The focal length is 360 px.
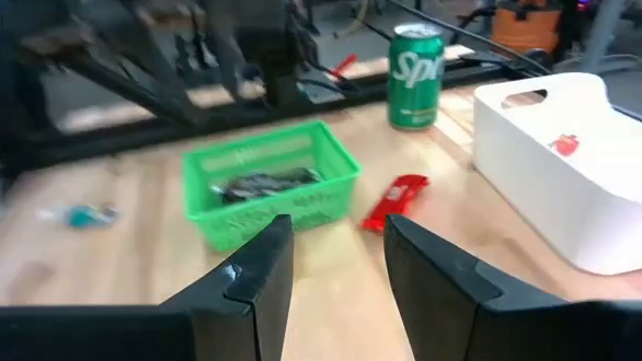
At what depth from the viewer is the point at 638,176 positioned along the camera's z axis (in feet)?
1.124

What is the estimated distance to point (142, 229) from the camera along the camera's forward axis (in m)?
0.356

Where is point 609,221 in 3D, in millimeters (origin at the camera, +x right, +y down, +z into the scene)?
(195, 28, 243)

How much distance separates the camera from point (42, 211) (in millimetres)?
392

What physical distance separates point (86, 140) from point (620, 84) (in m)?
2.979

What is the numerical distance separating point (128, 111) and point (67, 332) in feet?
2.135

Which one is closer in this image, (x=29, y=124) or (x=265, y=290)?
(x=265, y=290)

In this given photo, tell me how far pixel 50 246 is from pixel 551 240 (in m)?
0.463

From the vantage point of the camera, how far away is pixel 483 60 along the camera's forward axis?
598 millimetres

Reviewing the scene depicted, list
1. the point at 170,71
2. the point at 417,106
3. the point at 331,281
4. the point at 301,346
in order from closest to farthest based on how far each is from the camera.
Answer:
the point at 170,71
the point at 301,346
the point at 331,281
the point at 417,106

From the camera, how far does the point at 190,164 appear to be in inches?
13.85

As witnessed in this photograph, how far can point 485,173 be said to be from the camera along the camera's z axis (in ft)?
1.239

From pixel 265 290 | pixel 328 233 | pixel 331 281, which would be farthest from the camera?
pixel 328 233

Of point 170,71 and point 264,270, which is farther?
point 170,71

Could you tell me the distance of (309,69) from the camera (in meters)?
0.545

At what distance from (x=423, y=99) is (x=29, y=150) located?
1.658ft

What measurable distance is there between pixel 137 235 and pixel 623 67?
3.245 meters

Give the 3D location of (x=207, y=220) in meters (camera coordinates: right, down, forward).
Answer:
(-0.091, 0.032, 0.286)

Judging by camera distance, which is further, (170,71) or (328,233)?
(328,233)

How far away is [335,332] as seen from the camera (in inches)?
10.04

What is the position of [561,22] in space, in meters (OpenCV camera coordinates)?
(1.684, -1.109, 2.487)

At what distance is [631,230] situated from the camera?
243 millimetres

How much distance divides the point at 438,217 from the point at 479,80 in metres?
0.335
